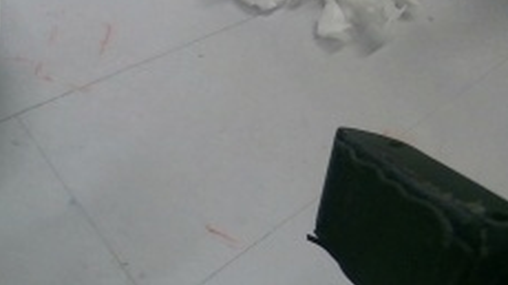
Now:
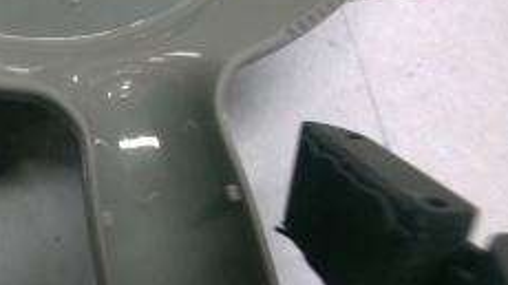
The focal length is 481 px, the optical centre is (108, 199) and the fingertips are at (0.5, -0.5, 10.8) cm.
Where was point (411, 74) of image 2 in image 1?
[82, 146]
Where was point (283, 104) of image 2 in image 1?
out of view
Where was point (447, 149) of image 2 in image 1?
[121, 188]
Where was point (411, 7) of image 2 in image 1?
[71, 104]
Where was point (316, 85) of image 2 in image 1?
[9, 173]
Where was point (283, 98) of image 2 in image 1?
out of view
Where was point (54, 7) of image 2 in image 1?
out of view
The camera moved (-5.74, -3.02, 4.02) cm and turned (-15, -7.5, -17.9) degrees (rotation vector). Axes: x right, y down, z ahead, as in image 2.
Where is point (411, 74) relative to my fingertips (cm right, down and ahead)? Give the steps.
Match in image 1: (82, 146)
Lens distortion: small
Corrected for the turn = (82, 146) rotated by (15, 7.5, 17.9) degrees = (184, 17)
Disparity in x = 184 − 411 = -227 px
Pixels from centre = 184 − 108 = 76 px
Depth = (focal length × move right − pixels from centre × move ahead) ÷ disparity = (481 × (-5.74) − 76 × 4.02) ÷ (-227) = (-2760.94 − 305.52) ÷ (-227) = -3066.46 ÷ (-227) = 13.5 cm
Right of the camera = (x − centre x) × depth ÷ focal length = (411 − 108) × 13.5 ÷ 481 = 8.5 cm
Down from the camera = (y − centre y) × depth ÷ focal length = (74 − 199) × 13.5 ÷ 481 = -3.5 cm
Offset = (right, down, depth) − fingertips = (8.5, -3.5, 13.5) − (0.5, -0.5, 10.8) = (8.0, -3.0, 2.7) cm
Between the fingers? no
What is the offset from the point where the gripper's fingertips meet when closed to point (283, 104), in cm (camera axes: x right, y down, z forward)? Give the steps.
Match in image 1: out of view, so can't triangulate
Estimated depth ≈ 12.3 cm
Right of the camera = (x − centre x) × depth ÷ focal length = (283 − 108) × 12.3 ÷ 481 = 4.5 cm
Down from the camera = (y − centre y) × depth ÷ focal length = (104 − 199) × 12.3 ÷ 481 = -2.4 cm
Offset = (right, down, depth) − fingertips = (4.5, -2.4, 12.3) − (0.5, -0.5, 10.8) = (4.0, -1.9, 1.5) cm
Between the fingers? no
